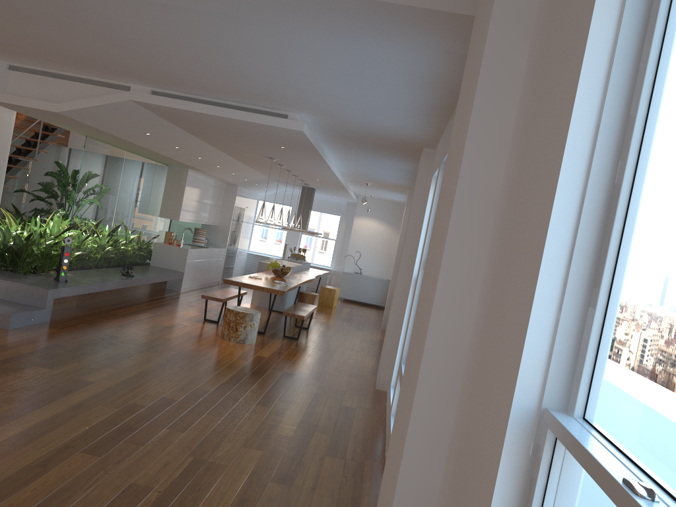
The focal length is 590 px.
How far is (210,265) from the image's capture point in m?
12.4

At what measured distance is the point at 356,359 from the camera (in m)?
7.87

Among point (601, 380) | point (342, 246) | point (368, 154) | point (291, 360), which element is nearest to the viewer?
point (601, 380)

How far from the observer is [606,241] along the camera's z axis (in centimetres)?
107

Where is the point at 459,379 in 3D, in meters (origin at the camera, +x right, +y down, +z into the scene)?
(0.36, 0.37, 1.73)

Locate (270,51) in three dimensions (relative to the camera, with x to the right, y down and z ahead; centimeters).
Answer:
(-45, -135, 393)

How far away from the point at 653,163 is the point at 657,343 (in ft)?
1.04

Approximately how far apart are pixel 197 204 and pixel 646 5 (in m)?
11.1

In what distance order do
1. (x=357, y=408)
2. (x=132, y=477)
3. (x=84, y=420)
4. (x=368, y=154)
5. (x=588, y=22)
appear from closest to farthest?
(x=588, y=22)
(x=132, y=477)
(x=84, y=420)
(x=357, y=408)
(x=368, y=154)

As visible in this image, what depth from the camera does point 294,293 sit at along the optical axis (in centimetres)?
1220

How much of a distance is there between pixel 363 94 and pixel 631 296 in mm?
3876

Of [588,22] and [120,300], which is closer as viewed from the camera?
[588,22]

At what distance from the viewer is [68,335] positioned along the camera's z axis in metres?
6.21

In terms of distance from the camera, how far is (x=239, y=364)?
6396 mm

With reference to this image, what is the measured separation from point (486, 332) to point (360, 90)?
3338 mm

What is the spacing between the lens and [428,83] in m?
3.94

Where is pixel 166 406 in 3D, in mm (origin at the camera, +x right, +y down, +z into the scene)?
(-1354, 1208, 4626)

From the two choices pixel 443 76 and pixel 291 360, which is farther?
pixel 291 360

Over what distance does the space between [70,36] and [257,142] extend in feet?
9.68

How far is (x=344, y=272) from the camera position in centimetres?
1473

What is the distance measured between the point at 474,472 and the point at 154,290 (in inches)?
382

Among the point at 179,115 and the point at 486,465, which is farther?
the point at 179,115

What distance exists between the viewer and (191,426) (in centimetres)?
430
